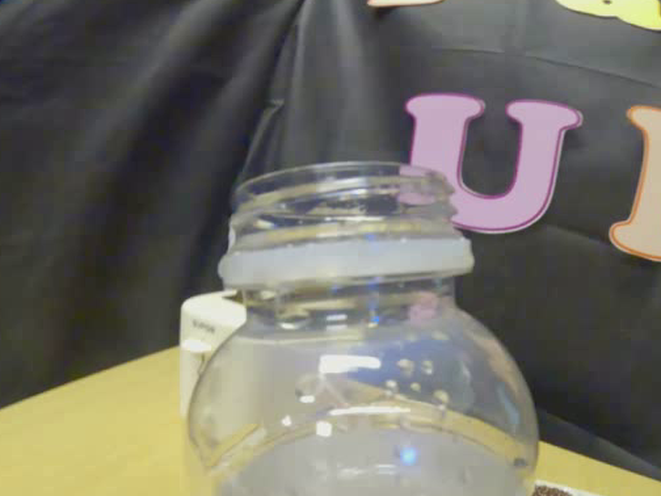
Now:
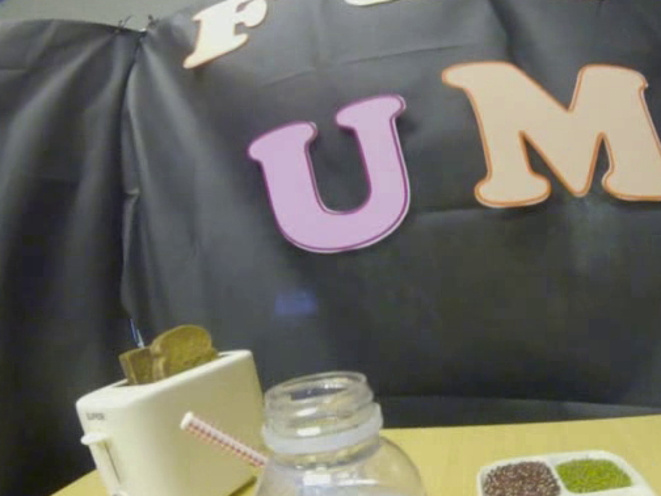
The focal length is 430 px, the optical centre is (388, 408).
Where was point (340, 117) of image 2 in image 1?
[512, 108]
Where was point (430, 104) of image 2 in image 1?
[604, 131]
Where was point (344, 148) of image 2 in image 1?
[503, 137]
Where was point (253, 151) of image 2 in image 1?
[412, 106]
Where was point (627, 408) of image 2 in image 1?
[647, 463]
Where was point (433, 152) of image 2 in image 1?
[587, 176]
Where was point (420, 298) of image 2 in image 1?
[519, 303]
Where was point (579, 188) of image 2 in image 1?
out of view
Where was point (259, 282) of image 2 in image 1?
hidden
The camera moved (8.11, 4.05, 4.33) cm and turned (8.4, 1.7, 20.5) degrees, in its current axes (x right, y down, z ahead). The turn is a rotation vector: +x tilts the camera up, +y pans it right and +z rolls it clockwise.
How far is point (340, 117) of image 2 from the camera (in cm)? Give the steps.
Same point in image 1: (512, 108)
Lens distortion: too large to triangulate
Depth ≈ 59.5 cm
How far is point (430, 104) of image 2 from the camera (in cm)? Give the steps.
Same point in image 1: (604, 131)
Lens distortion: too large to triangulate
Depth ≈ 53.6 cm
